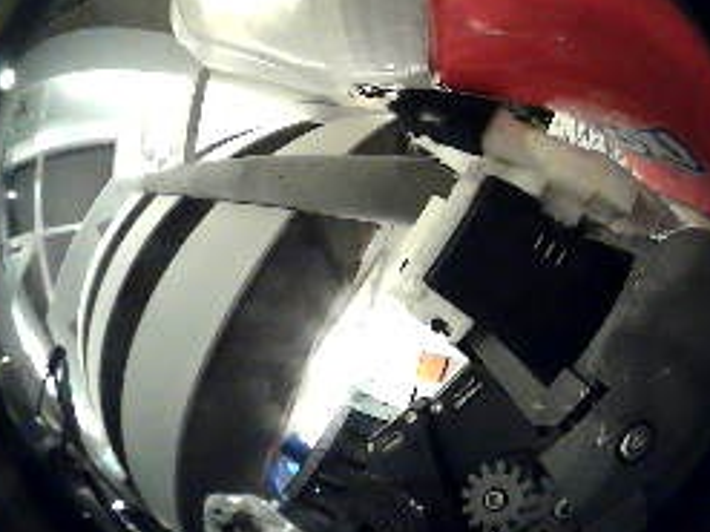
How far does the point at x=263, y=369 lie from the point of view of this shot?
2.16 m
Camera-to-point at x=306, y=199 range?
1.98 m
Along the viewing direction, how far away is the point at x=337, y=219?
2.70 m
